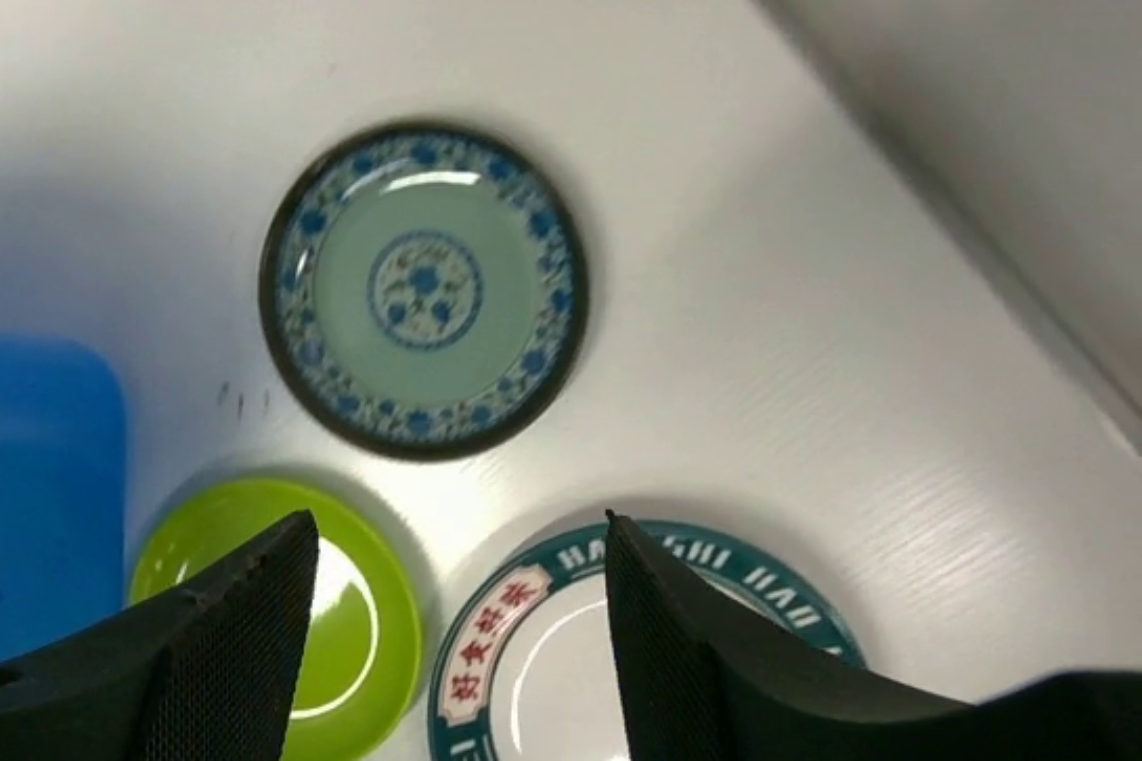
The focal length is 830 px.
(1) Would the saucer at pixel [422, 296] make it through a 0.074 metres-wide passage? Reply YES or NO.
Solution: NO
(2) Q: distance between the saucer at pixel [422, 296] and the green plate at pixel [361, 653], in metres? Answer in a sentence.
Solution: Between the saucer at pixel [422, 296] and the green plate at pixel [361, 653], the distance is 0.174 metres.
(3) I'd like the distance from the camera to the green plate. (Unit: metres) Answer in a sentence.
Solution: The estimated depth of the green plate from the camera is 0.400 metres.
